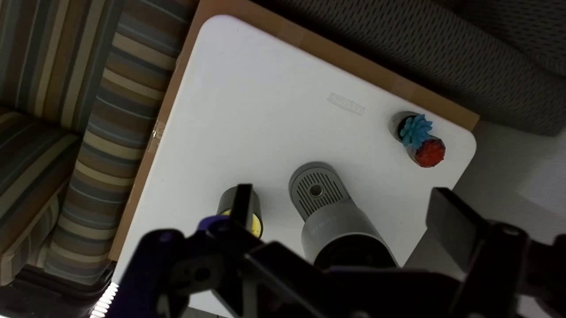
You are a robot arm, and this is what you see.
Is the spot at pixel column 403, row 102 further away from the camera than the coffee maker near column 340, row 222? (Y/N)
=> Y
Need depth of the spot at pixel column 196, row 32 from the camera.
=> 60.2 cm
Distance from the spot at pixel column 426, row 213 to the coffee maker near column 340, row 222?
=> 41.5 cm
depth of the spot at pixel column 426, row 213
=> 73.1 cm
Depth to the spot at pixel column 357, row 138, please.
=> 66.4 cm
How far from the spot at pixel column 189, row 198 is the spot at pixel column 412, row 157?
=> 45.8 cm
